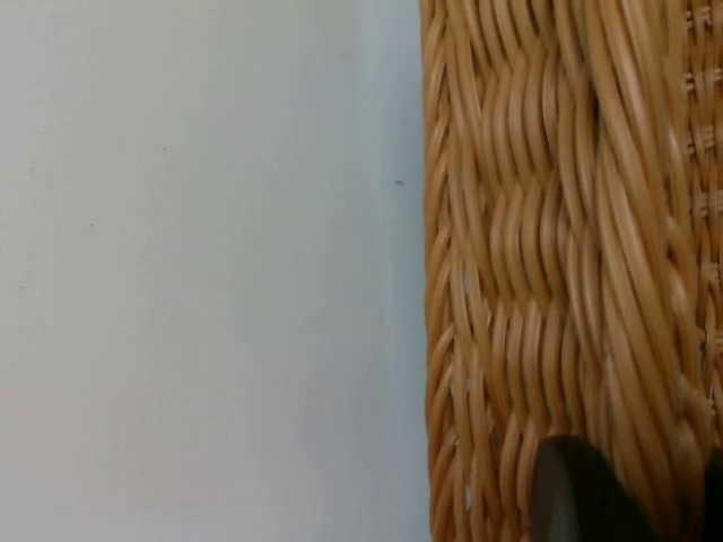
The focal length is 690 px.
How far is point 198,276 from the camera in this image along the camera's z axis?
287 mm

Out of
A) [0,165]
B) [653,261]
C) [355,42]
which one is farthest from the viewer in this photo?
[355,42]

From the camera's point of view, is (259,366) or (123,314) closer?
(123,314)

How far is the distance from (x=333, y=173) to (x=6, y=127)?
0.144 metres

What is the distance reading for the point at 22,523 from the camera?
238 mm

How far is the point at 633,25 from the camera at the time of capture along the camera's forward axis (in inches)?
4.36

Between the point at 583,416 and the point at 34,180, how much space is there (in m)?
0.211

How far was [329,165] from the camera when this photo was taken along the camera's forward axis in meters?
0.336

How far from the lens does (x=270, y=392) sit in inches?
11.94

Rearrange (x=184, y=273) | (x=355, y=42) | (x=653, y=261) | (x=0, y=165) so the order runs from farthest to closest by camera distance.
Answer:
(x=355, y=42), (x=184, y=273), (x=0, y=165), (x=653, y=261)

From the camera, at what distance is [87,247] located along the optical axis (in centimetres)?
26.0

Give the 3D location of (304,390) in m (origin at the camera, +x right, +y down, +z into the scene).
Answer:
(-0.028, 0.048, 0.315)

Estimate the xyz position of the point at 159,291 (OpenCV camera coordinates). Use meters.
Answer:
(-0.082, 0.003, 0.276)

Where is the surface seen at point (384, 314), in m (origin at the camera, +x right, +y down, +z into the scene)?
(0.010, 0.016, 0.350)

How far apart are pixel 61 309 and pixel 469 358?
6.67 inches

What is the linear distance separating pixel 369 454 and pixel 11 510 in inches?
6.20

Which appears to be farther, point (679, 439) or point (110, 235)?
point (110, 235)

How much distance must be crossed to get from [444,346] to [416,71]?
0.264 m

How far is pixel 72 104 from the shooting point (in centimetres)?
26.2

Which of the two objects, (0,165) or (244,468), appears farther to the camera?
(244,468)

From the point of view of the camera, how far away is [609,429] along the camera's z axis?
0.114 metres

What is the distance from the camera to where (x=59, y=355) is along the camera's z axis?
25.0cm

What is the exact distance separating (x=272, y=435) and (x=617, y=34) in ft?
0.765
